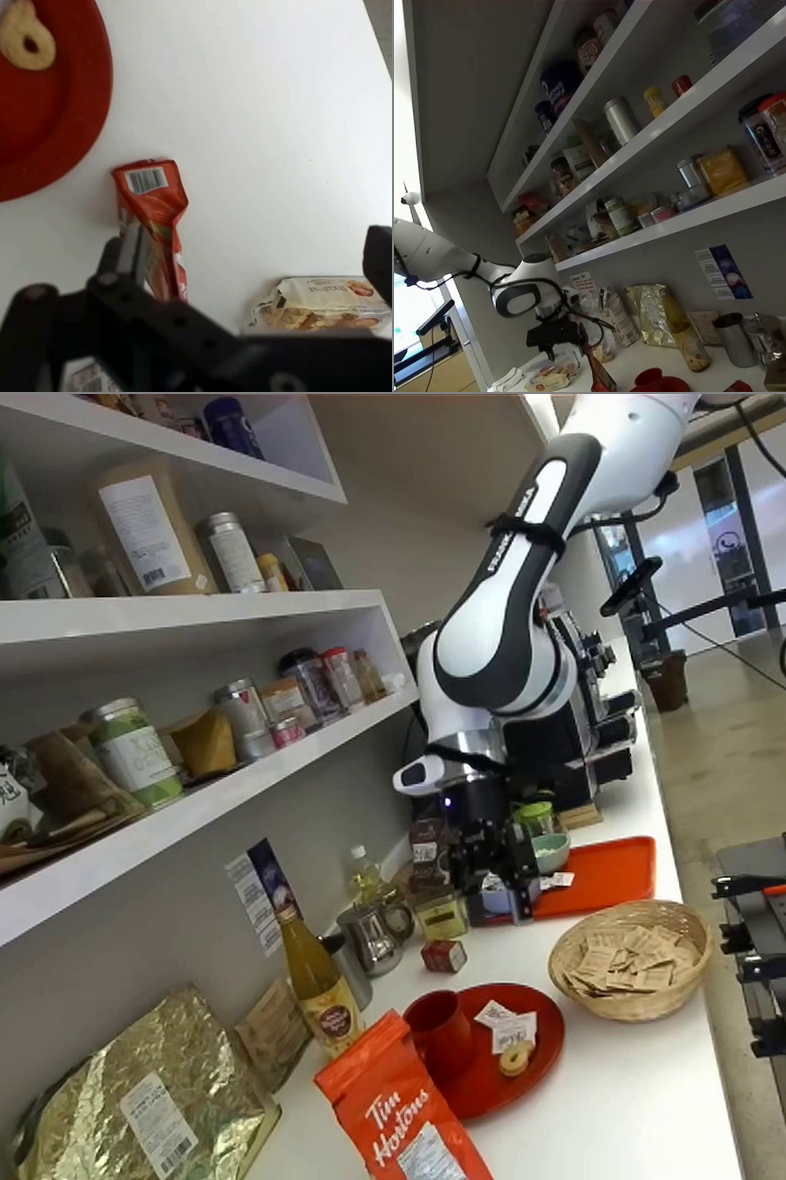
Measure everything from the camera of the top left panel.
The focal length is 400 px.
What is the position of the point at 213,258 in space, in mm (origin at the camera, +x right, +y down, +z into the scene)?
(23, 87, 559)

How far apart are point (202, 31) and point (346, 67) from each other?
166 mm

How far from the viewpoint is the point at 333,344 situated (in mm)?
95

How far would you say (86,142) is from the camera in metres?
0.39

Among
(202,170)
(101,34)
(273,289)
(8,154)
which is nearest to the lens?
(101,34)

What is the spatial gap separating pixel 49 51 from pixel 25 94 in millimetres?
48

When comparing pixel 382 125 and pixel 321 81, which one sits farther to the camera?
pixel 382 125

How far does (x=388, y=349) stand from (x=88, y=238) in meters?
0.42

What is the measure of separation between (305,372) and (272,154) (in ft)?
1.32

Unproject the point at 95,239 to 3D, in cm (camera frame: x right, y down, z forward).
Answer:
(-12.2, 5.3, 47.8)

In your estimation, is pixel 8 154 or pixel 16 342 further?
pixel 8 154

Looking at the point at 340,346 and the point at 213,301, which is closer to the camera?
the point at 340,346

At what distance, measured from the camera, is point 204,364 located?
0.08m

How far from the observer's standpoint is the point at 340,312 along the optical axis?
2.028 ft

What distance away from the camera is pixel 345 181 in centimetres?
53.0

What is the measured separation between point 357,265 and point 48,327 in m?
0.65

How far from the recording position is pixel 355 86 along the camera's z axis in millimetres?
441

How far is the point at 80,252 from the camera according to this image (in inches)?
19.09

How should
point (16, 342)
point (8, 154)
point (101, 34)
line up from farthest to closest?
1. point (8, 154)
2. point (101, 34)
3. point (16, 342)

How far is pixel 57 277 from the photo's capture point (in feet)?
1.65

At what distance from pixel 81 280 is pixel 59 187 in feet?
0.51

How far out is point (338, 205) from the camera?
0.56 metres

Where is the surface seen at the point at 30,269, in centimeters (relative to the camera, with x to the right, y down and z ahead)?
(-20.3, 9.0, 48.2)
